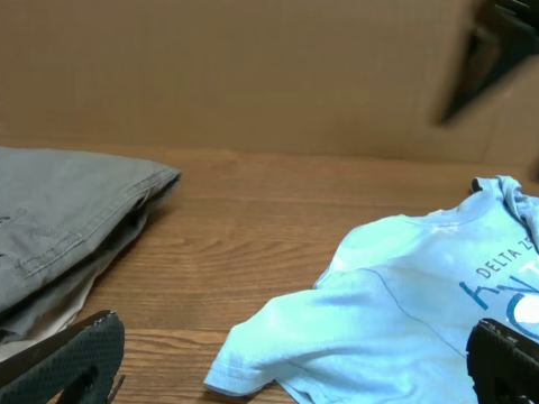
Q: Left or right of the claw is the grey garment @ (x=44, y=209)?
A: Left!
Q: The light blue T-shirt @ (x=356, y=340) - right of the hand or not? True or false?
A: True.
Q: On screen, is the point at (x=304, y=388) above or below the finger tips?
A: In the image, the point at (x=304, y=388) is below the finger tips.
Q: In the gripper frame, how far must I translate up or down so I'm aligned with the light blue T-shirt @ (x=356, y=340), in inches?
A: The gripper should go 6.0 in down.
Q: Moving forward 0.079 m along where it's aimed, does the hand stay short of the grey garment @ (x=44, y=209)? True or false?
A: True.
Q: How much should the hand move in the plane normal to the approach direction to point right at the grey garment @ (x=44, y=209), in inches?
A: You'd move 8.3 in left and 2.5 in down.
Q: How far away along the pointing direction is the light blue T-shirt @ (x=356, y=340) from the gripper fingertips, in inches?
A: 5.6 in ahead.
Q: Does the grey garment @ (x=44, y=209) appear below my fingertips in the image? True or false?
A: False.
